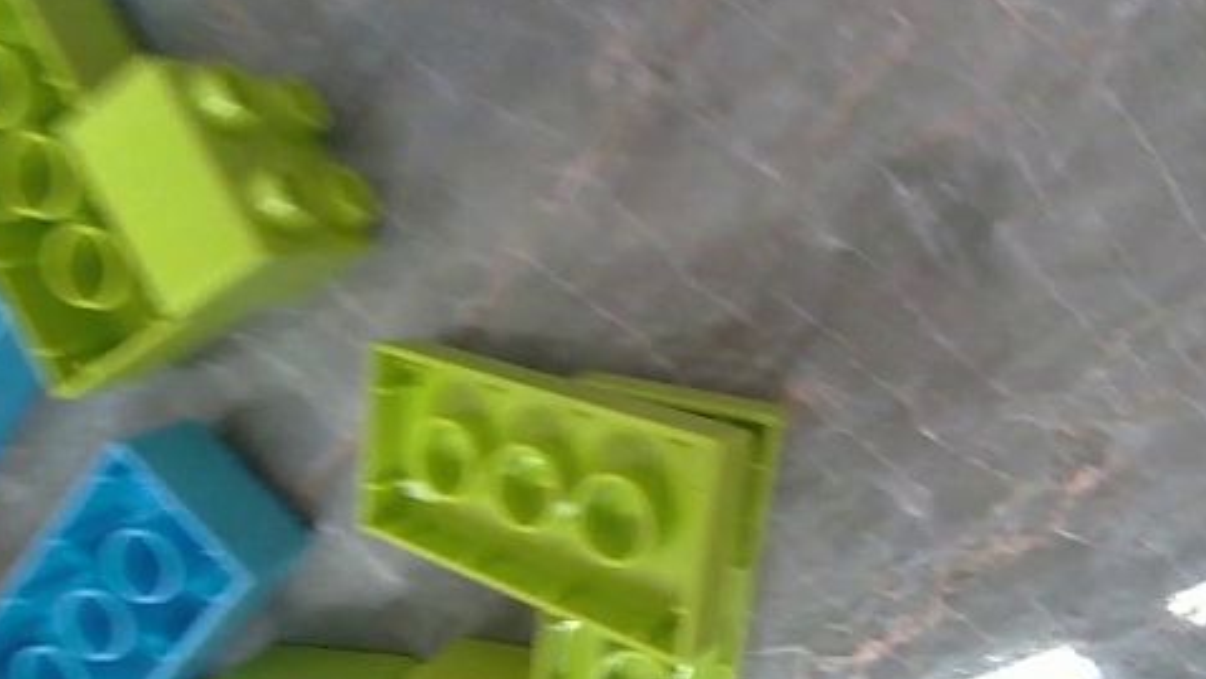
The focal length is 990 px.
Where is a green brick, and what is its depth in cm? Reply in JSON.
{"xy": [581, 498], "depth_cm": 14.0}
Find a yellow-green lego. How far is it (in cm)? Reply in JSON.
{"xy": [205, 162], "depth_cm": 13.4}
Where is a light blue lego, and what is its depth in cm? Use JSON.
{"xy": [172, 543], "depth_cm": 16.1}
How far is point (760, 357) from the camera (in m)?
0.154
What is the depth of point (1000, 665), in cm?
15.4
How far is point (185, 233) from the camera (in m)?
0.137
